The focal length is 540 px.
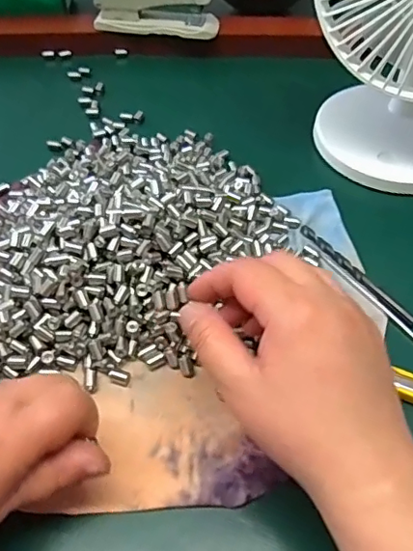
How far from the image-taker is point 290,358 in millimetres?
234

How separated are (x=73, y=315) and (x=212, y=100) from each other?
1.185ft

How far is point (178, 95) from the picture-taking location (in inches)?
23.81

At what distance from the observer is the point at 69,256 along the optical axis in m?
0.345

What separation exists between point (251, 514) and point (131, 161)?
27.5 cm

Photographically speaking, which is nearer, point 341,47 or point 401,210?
point 341,47

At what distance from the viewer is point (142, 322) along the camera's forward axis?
338 mm

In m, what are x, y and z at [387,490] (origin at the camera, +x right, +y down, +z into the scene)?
(0.070, 0.083, 0.216)

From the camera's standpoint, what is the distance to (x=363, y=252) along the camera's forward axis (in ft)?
2.015

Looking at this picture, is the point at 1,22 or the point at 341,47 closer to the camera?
the point at 341,47

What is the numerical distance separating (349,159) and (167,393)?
0.246m

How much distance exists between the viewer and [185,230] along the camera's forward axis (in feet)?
1.184

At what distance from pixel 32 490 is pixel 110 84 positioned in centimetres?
45.8

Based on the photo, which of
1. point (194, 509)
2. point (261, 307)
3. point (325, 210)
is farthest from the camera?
point (325, 210)

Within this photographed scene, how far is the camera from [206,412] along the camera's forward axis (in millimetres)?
317

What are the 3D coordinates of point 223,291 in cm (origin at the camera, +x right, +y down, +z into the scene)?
(0.8, 0.8, 27.2)

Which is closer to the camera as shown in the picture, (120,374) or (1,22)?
(120,374)

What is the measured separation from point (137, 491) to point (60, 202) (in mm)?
207

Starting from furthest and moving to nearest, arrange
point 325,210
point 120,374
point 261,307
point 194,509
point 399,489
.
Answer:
point 325,210 → point 120,374 → point 194,509 → point 261,307 → point 399,489

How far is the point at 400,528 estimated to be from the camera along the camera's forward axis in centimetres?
21.0

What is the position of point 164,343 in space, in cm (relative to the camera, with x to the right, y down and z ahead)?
(-2.6, 4.2, 33.8)

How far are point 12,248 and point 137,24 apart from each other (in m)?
0.306

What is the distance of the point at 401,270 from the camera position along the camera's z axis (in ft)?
1.914
